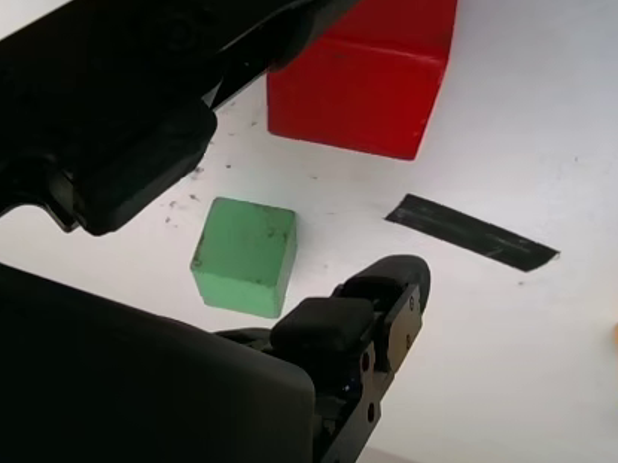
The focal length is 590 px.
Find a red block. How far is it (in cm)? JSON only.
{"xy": [359, 91], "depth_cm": 17.0}
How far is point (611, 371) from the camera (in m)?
0.40
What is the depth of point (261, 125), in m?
0.27
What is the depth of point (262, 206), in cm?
32.9
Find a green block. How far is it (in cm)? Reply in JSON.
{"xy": [243, 261], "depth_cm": 31.5}
